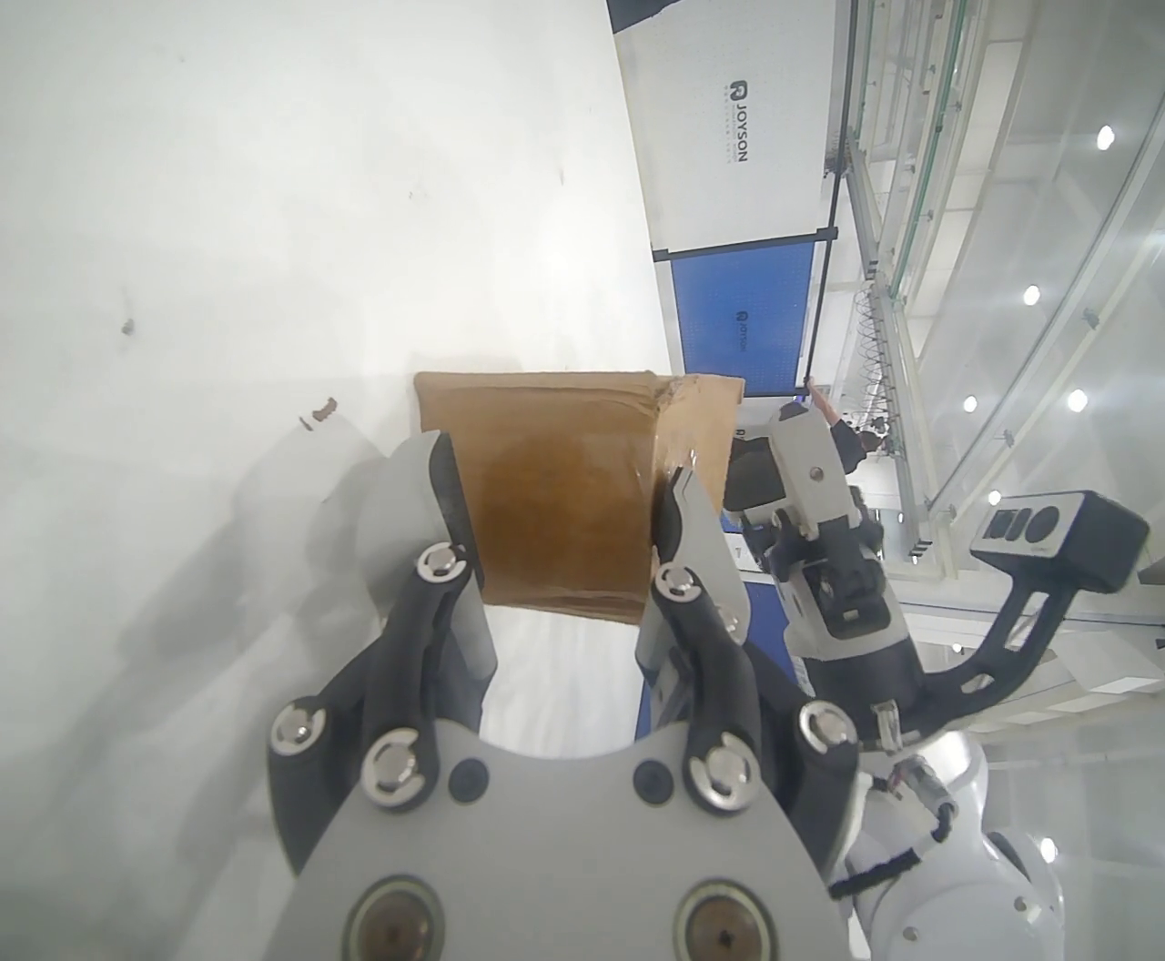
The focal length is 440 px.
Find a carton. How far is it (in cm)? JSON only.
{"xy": [545, 509], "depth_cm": 12.2}
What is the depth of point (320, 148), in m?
0.104
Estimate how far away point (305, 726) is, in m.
0.067
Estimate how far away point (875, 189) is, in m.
4.900
